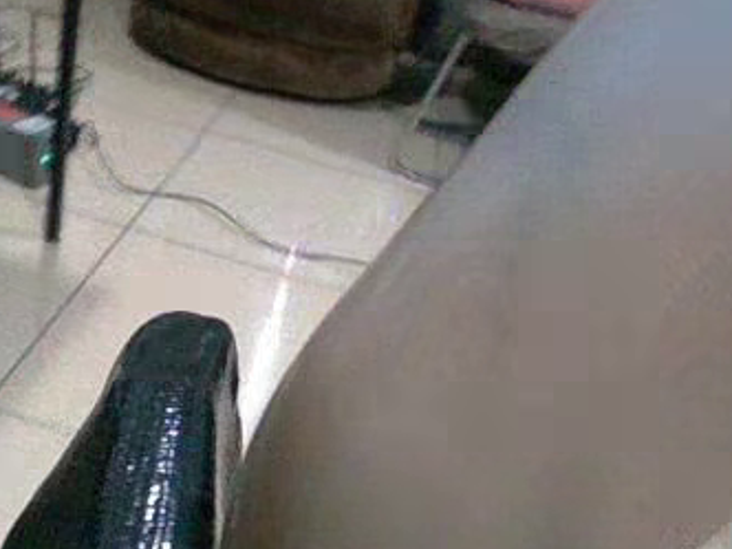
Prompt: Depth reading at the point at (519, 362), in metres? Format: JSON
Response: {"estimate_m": 0.06}

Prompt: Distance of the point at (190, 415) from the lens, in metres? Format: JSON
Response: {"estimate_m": 0.07}

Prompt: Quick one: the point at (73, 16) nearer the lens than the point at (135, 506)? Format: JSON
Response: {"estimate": false}

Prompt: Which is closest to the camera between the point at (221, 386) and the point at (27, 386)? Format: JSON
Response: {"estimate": "point at (221, 386)"}

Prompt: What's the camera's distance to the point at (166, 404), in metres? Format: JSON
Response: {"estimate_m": 0.07}

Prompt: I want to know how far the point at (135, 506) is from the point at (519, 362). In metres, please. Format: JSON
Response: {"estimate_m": 0.03}

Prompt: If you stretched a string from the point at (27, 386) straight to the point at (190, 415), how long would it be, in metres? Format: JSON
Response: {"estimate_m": 1.05}

